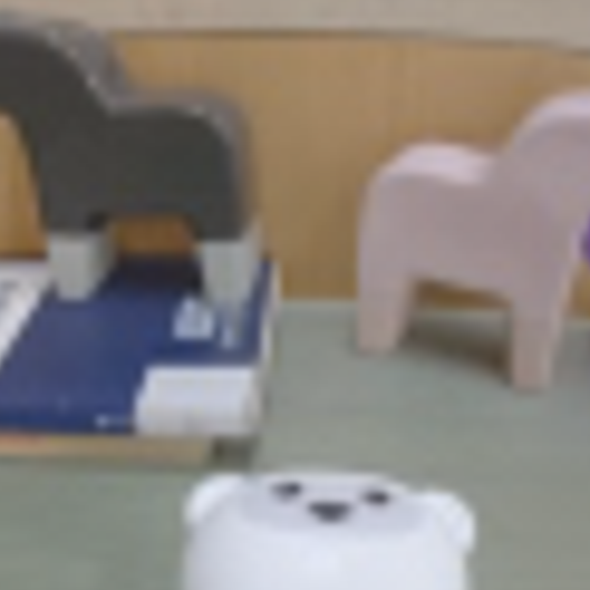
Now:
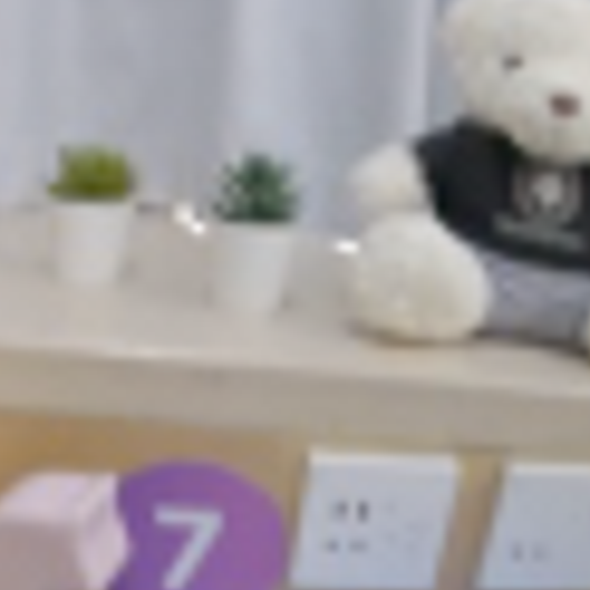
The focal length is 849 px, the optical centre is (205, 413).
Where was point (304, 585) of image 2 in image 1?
out of view
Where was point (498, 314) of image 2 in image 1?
out of view
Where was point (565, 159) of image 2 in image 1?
out of view
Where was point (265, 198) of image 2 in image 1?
out of view
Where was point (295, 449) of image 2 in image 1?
out of view
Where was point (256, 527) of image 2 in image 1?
out of view
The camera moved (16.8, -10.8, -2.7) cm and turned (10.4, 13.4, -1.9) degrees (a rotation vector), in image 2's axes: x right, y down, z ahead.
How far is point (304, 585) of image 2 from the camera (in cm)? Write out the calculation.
Match in image 1: out of view, so can't triangulate
Estimated depth ≈ 49.9 cm
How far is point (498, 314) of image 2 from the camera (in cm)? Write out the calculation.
Match in image 1: out of view, so can't triangulate
Estimated depth ≈ 51.6 cm
